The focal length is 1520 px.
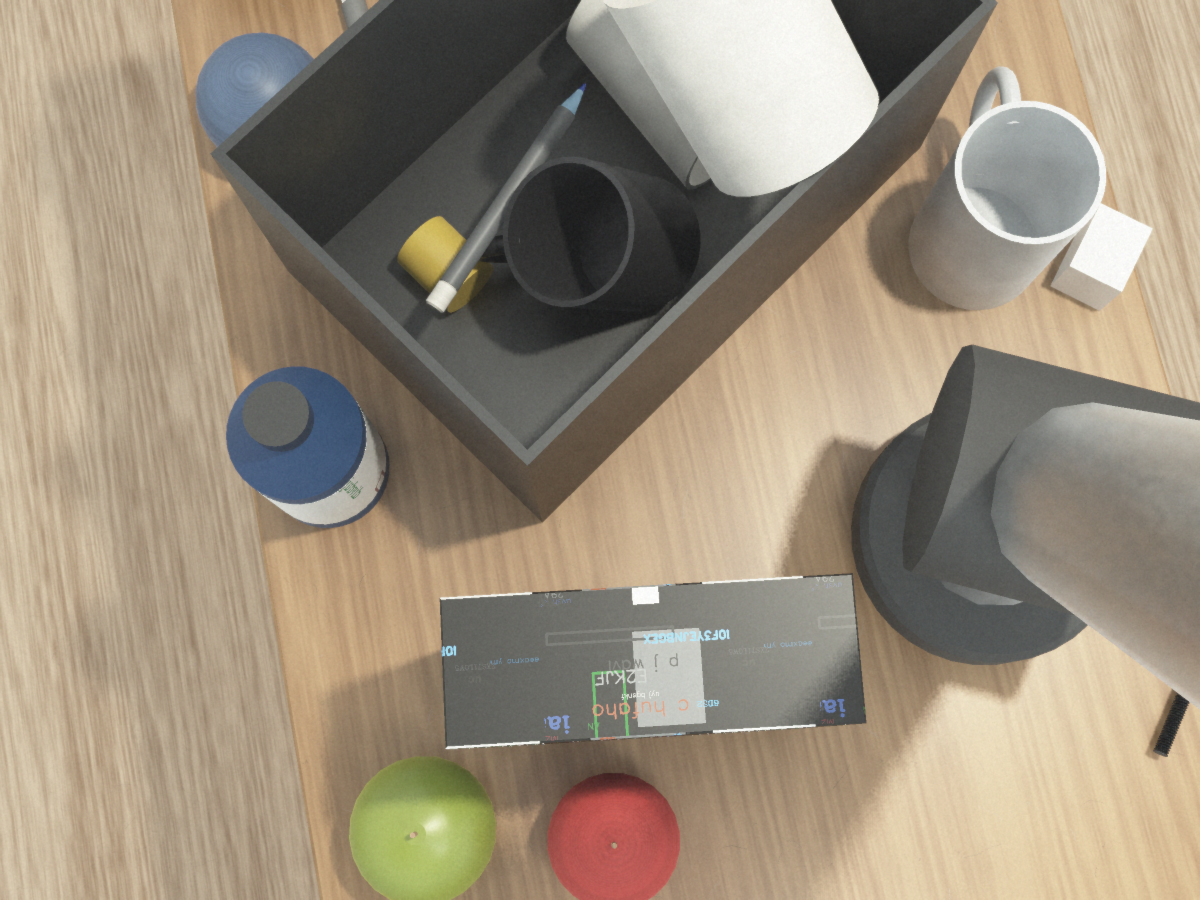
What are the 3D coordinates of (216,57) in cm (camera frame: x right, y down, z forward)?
(-20.1, -20.6, 79.8)

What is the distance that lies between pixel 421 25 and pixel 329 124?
0.065m

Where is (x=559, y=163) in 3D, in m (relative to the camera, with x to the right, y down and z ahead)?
(-0.020, -0.140, 0.744)

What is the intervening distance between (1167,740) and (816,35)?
1.327 feet

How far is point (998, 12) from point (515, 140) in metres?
0.287

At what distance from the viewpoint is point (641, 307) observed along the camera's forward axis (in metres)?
0.798

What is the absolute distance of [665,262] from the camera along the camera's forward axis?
2.515 ft

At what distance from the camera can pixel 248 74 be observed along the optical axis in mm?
787

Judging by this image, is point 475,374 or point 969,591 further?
point 475,374

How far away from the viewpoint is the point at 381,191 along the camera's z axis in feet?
2.775

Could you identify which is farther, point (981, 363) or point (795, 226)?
point (795, 226)

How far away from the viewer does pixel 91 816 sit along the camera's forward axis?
1.391 meters

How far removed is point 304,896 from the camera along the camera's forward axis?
4.517 ft

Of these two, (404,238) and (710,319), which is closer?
(710,319)

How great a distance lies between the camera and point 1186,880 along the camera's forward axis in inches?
30.66

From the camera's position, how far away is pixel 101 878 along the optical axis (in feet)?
4.528

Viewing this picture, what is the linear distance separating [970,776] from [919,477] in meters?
0.187

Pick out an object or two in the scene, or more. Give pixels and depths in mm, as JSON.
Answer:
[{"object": "pen", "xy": [501, 204], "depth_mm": 769}, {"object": "bottle", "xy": [308, 447], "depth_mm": 702}]
